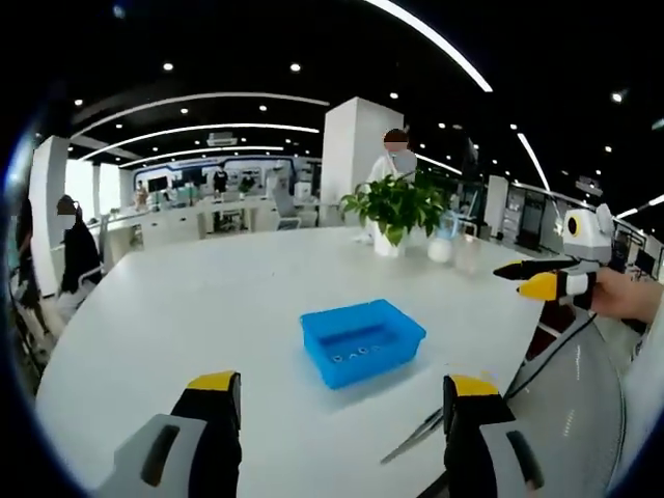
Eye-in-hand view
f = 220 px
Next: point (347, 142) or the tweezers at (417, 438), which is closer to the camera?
The tweezers at (417, 438).

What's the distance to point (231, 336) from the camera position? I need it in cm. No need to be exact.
~34 centimetres.

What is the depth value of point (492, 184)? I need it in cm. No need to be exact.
~426 centimetres.

